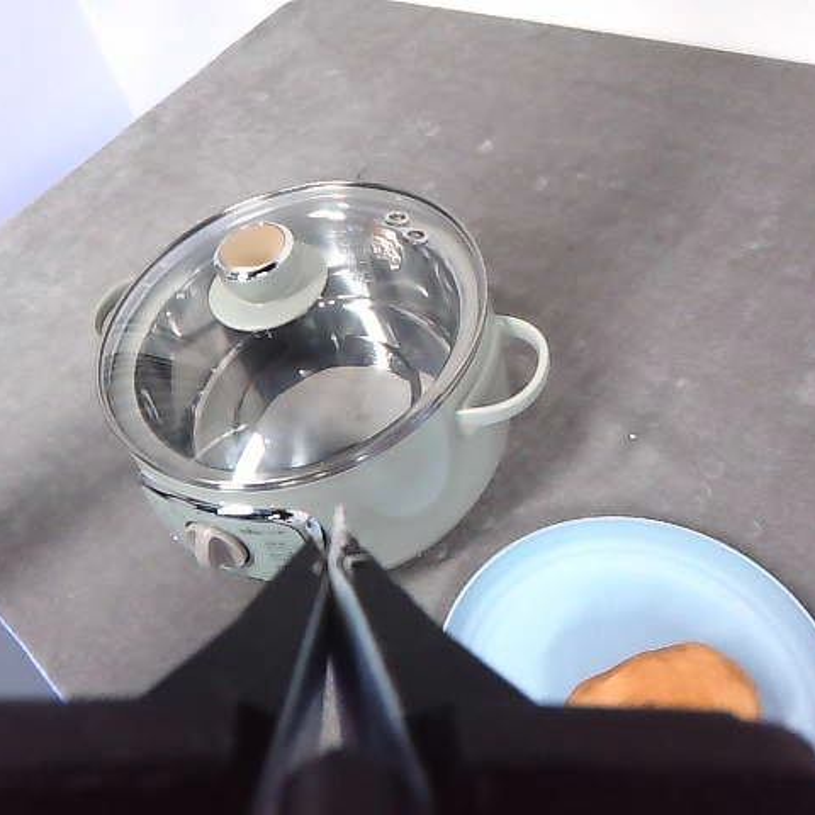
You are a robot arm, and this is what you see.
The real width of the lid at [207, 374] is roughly 23.5 cm.
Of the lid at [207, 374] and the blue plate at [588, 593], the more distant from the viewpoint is the lid.
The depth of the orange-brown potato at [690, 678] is 35.9 cm.
